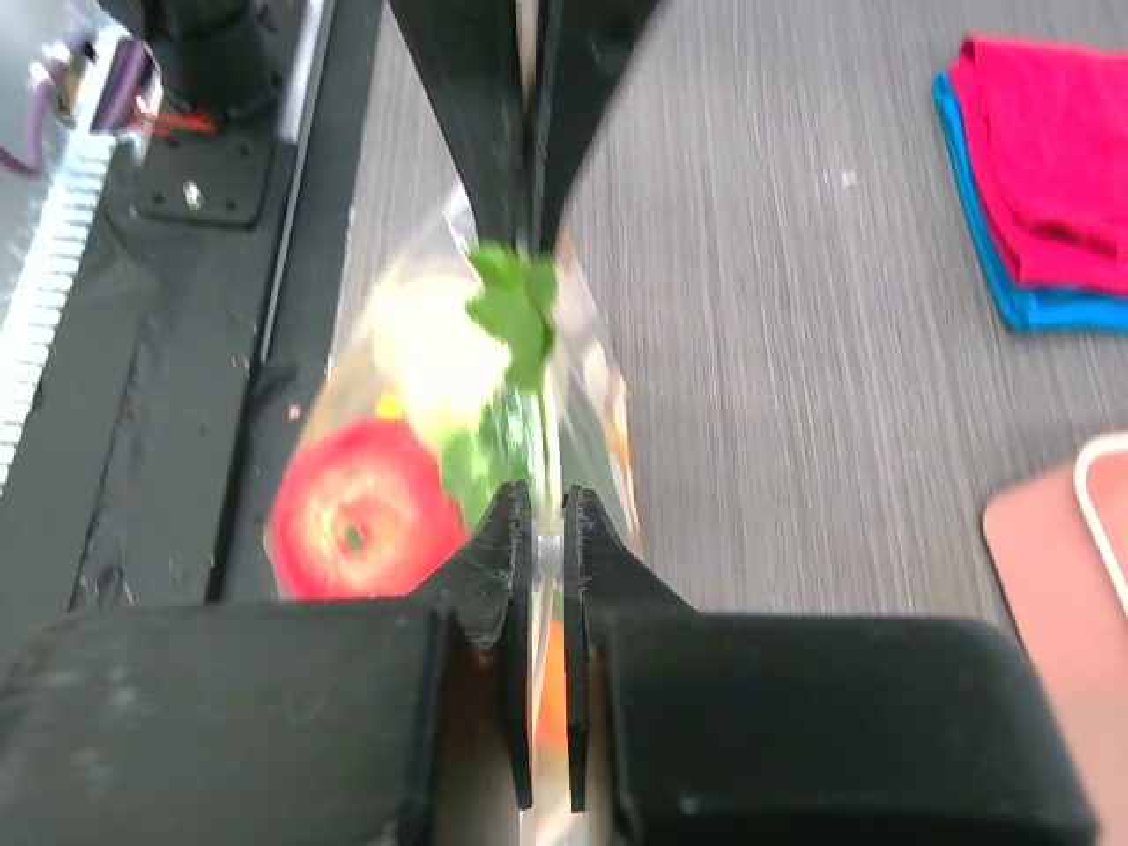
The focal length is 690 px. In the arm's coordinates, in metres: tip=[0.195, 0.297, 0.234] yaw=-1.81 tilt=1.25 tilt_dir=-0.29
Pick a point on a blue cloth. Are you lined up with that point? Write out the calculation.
Blue cloth: at (1028, 309)
Spot straight below the gripper: (490, 612)
Error right in the picture ≈ 0.334 m
Error up in the picture ≈ 0.192 m
Picture right, in the arm's axes = (cos(yaw), sin(yaw)) = (cos(-1.81), sin(-1.81)) = (-0.237, -0.972)
Picture up, in the arm's axes = (-sin(yaw), cos(yaw)) = (0.972, -0.237)
Move = error right × picture right + error up × picture up = 0.334 × (-0.237, -0.972) + 0.192 × (0.972, -0.237) = (0.107, -0.370) m
Goal = tip + move = (0.195, 0.297) + (0.107, -0.370) = (0.302, -0.073) m
Length of the move = √(0.107² + (-0.370)²) = 0.385 m
Lined up (within 0.02 m)? 0.385 ≥ 0.02, so no
